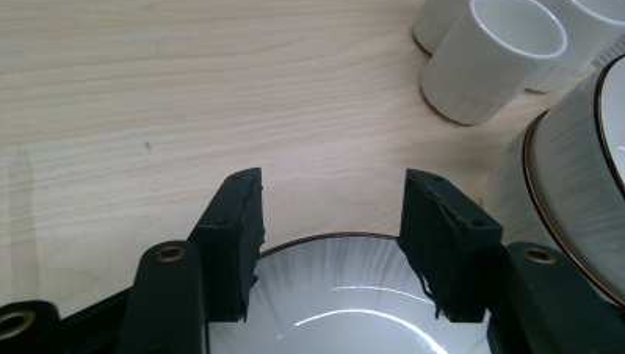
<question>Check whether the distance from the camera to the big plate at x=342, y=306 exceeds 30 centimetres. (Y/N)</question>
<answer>N</answer>
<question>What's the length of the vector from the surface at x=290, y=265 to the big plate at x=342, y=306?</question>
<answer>3.5 centimetres</answer>
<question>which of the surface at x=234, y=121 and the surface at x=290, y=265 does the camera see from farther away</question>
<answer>the surface at x=234, y=121</answer>
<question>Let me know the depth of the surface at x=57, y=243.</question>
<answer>15.4 centimetres</answer>
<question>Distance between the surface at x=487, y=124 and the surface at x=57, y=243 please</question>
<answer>27.9 centimetres</answer>
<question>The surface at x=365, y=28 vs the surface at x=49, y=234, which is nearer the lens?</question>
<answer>the surface at x=49, y=234</answer>
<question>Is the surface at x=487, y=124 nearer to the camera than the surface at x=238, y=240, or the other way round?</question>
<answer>the surface at x=238, y=240</answer>
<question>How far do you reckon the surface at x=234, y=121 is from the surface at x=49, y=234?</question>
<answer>11.1 centimetres</answer>
